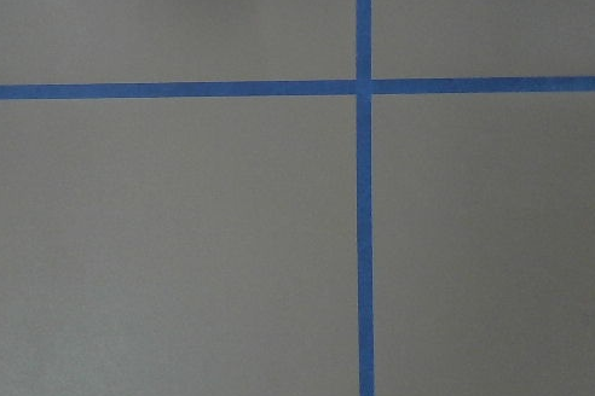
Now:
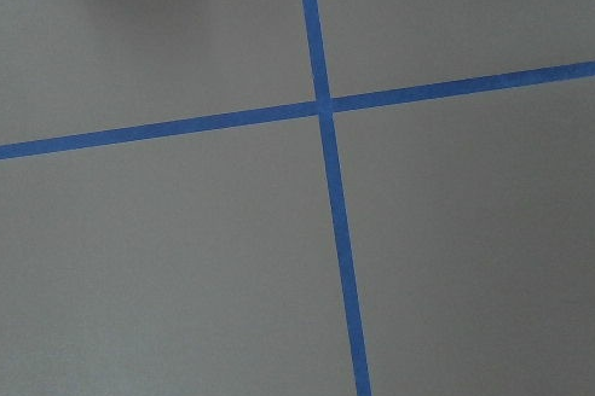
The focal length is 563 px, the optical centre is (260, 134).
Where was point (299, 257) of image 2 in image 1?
[317, 237]
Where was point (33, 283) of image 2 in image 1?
[41, 229]
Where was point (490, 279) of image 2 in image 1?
[509, 284]
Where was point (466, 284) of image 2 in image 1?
[484, 286]
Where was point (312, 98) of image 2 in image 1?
[352, 76]
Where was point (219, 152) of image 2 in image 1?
[250, 120]
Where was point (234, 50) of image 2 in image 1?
[279, 16]
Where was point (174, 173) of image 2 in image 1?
[201, 135]
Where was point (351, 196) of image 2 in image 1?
[379, 181]
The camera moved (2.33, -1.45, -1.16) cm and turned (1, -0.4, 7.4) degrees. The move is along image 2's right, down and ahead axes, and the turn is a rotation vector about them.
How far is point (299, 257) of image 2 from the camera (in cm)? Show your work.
In image 1: (317, 237)
Lens distortion: small
Without the rotation = (317, 237) rotated by (-1, 0.4, -7.4) degrees = (335, 239)
Parallax in x = 335 - 299 = 36 px
Pixels from centre = 335 - 260 = 75 px
Depth = (focal length * move right - pixels from centre * move ahead) / parallax = (563 * 2.33 - 75 * (-1.16)) / 36 = (1311.79 - (-87)) / 36 = 1398.79 / 36 = 38.9 cm
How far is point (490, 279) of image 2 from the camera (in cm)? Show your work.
In image 1: (509, 284)
Lens distortion: small
Without the rotation = (509, 284) rotated by (-1, 0.4, -7.4) degrees = (533, 261)
Parallax in x = 533 - 490 = 43 px
Pixels from centre = 533 - 260 = 273 px
Depth = (focal length * move right - pixels from centre * move ahead) / parallax = (563 * 2.33 - 273 * (-1.16)) / 43 = (1311.79 - (-316.68)) / 43 = 1628.47 / 43 = 37.9 cm
